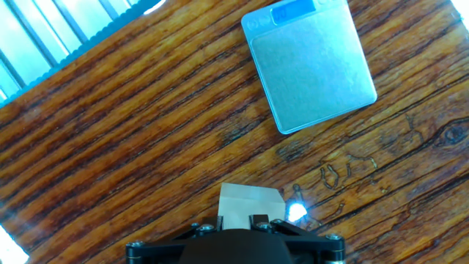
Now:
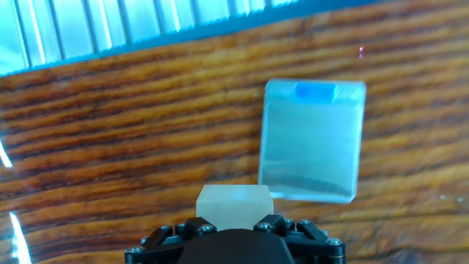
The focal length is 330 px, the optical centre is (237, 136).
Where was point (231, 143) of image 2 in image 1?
[230, 97]
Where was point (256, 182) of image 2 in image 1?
[272, 126]
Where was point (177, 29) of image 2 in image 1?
[129, 6]
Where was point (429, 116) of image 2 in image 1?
out of view
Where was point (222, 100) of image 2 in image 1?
[202, 59]
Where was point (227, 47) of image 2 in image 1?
[184, 2]
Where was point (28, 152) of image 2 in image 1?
[27, 196]
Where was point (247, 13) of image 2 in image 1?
out of view
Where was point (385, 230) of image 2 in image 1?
[421, 115]
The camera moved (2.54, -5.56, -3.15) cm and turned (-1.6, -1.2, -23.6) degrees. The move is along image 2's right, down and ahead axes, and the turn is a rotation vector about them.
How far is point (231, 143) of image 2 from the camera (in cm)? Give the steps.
Same point in image 1: (230, 97)
Lens distortion: small
Without the rotation = (230, 97) rotated by (1.6, 1.2, 23.6) degrees = (255, 90)
Parallax in y = 90 - 143 = -53 px
Pixels from centre = 90 - 136 = -46 px
Depth = (focal length * move down - pixels from centre * move ahead) / parallax = (330 * (-5.56) - (-46) * (-3.15)) / (-53) = (-1834.8 - 144.9) / (-53) = -1979.7 / (-53) = 37.4 cm
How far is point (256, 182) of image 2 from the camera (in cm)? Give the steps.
Same point in image 1: (272, 126)
Lens distortion: small
Without the rotation = (272, 126) rotated by (1.6, 1.2, 23.6) degrees = (282, 133)
Parallax in y = 133 - 182 = -49 px
Pixels from centre = 133 - 136 = -3 px
Depth = (focal length * move down - pixels from centre * move ahead) / parallax = (330 * (-5.56) - (-3) * (-3.15)) / (-49) = (-1834.8 - 9.45) / (-49) = -1844.25 / (-49) = 37.6 cm
